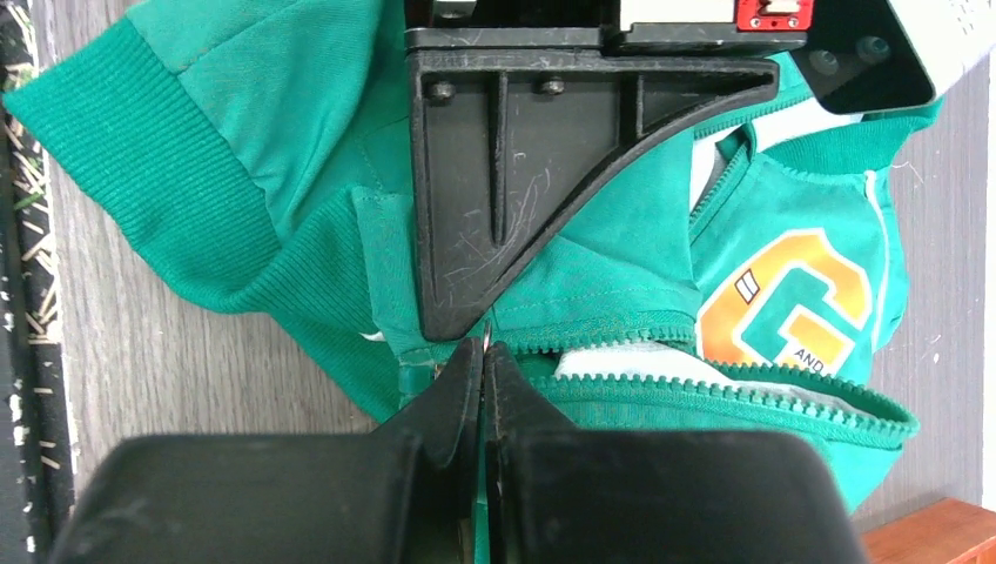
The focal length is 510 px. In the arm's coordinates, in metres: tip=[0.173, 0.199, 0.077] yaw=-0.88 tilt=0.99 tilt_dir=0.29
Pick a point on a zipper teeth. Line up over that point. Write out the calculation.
Zipper teeth: pixel (782, 402)
Going straight down, the gripper lands at: (402, 333)
Offset right in the picture ≈ 0.057 m
Offset up in the picture ≈ -0.011 m
Picture right, in the arm's axes = (cos(yaw), sin(yaw)) = (cos(-0.88), sin(-0.88)) = (0.637, -0.771)
Picture up, in the arm's axes = (-sin(yaw), cos(yaw)) = (0.771, 0.637)
Move = offset right * picture right + offset up * picture up = 0.057 * (0.637, -0.771) + (-0.011) * (0.771, 0.637) = (0.028, -0.051) m
Target = tip + move = (0.173, 0.199) + (0.028, -0.051) = (0.201, 0.148) m
Length of the move = sqrt(0.028^2 + (-0.051)^2) = 0.058 m
Lined up before moving (within 0.02 m)? 0.058 >= 0.02, so no
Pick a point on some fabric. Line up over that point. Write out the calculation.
Fabric: pixel (222, 126)
Going straight down, the gripper lands at: (402, 333)
Offset right in the picture ≈ -0.067 m
Offset up in the picture ≈ 0.065 m
Picture right, in the arm's axes = (cos(yaw), sin(yaw)) = (cos(-0.88), sin(-0.88)) = (0.637, -0.771)
Picture up, in the arm's axes = (-sin(yaw), cos(yaw)) = (0.771, 0.637)
Move = offset right * picture right + offset up * picture up = -0.067 * (0.637, -0.771) + 0.065 * (0.771, 0.637) = (0.007, 0.093) m
Target = tip + move = (0.173, 0.199) + (0.007, 0.093) = (0.180, 0.292) m
Length of the move = sqrt(0.007^2 + 0.093^2) = 0.093 m
Lined up before moving (within 0.02 m)? 0.093 >= 0.02, so no
